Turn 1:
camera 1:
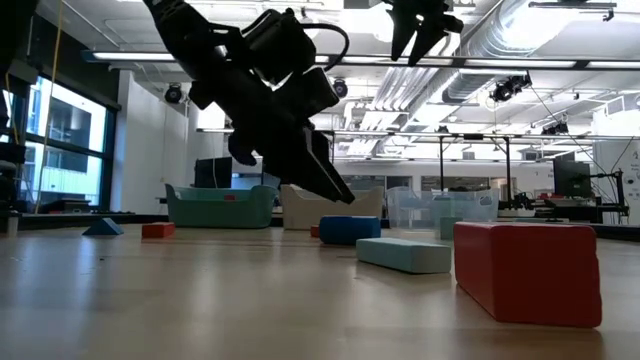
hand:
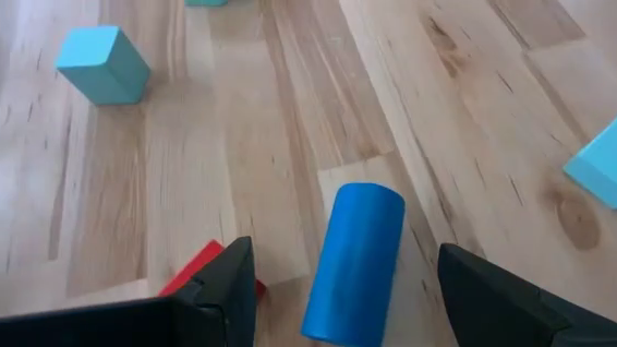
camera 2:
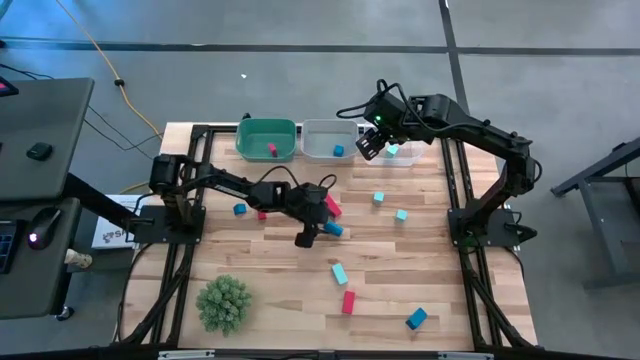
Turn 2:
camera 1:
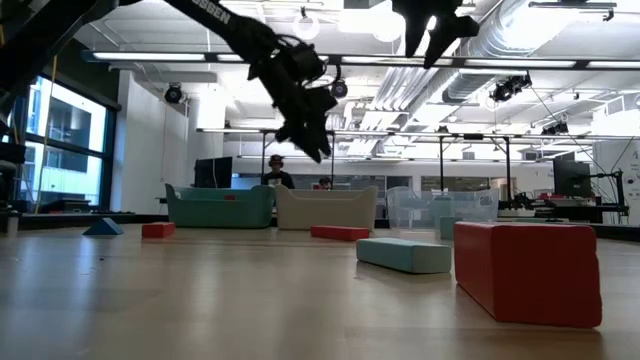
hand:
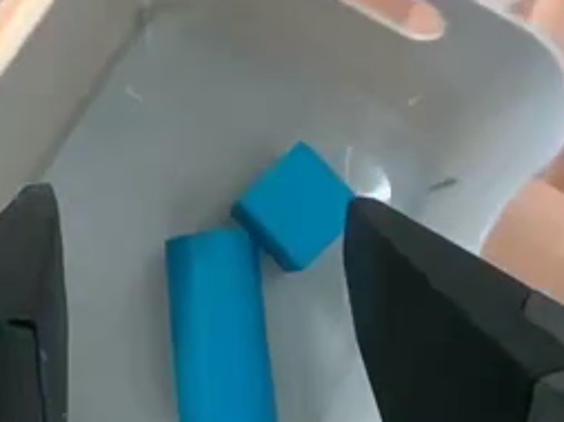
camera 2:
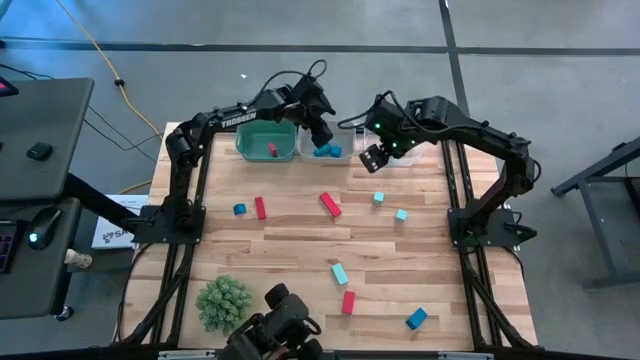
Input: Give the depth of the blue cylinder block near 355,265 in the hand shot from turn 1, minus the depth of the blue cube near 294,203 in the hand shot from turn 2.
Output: -9.5 centimeters
